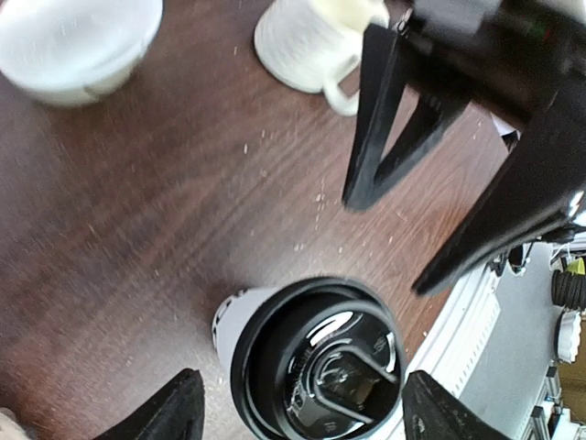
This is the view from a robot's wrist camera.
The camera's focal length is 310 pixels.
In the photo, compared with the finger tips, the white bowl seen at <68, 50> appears higher.
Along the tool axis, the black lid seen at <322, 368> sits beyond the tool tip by 1.9 cm.
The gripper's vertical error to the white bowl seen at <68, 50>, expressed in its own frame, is 13.0 cm up.
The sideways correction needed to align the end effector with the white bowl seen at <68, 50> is 13.7 cm left.
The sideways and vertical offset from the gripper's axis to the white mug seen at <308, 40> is 0.2 cm right and 13.4 cm up.
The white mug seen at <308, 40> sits 23.3 cm from the gripper's fingertips.
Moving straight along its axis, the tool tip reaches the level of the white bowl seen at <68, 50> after 8.9 cm.
